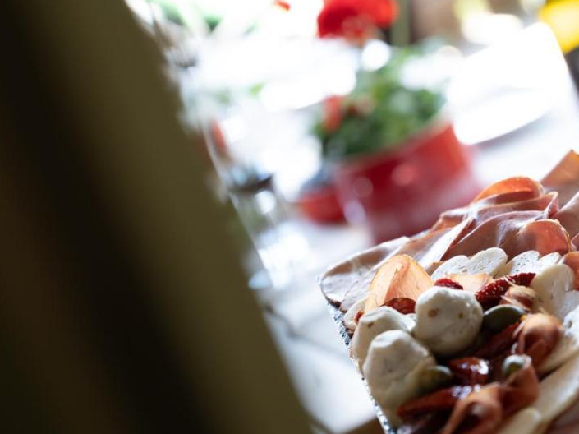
Would you mind estimating how wide the mozzarella ball near column 395, row 368 is?
1: 0.02 m
2: 0.06 m
3: 0.03 m
3
Give me a length estimate for the mozzarella ball near column 395, row 368.
0.05 m
Which one is less deep in the scene, the red flower pot near column 406, row 184 or the mozzarella ball near column 395, row 368?
1: the red flower pot
2: the mozzarella ball
2
